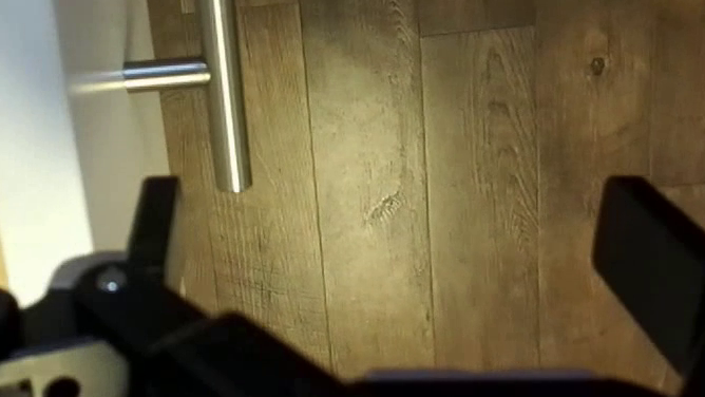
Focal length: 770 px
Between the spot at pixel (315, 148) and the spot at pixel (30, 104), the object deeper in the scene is the spot at pixel (315, 148).
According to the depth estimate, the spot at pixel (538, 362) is 118.4 cm from the camera.
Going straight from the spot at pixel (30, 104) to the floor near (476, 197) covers 96.4 cm.
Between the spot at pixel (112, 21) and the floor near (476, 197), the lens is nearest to the spot at pixel (112, 21).
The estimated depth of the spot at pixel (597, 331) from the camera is 117.9 cm.
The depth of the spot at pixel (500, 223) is 110.8 cm.
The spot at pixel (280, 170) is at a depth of 104.1 cm.
